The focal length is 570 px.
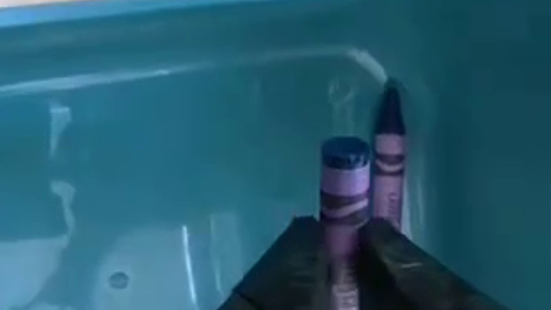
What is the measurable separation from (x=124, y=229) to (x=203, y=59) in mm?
50

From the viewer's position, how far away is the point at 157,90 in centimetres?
14.6

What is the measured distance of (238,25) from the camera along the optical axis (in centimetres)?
13.9

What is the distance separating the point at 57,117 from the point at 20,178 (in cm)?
1.8

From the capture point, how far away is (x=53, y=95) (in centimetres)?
14.1

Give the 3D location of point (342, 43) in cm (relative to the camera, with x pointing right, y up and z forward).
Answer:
(1.8, 2.9, 15.0)

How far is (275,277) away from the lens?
79mm

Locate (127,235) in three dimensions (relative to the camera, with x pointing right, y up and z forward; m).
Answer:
(-0.039, -0.021, 0.155)

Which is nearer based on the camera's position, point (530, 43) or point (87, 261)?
point (530, 43)

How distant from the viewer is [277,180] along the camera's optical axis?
159 mm

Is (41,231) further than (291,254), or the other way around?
(41,231)

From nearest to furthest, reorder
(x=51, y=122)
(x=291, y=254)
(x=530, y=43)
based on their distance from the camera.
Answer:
(x=291, y=254)
(x=530, y=43)
(x=51, y=122)

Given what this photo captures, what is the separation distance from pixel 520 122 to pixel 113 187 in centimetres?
10.1

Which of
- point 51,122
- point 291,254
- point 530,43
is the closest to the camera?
point 291,254

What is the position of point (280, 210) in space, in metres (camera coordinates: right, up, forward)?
(0.002, -0.016, 0.162)

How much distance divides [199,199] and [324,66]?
0.162 feet

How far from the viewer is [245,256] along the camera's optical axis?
0.164 meters

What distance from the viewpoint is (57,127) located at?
5.64 inches

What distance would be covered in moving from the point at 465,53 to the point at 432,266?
61 mm

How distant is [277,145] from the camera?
157 millimetres

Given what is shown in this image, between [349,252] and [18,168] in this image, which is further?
[18,168]

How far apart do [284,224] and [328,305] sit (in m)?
0.062

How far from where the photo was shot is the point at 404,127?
15.8cm
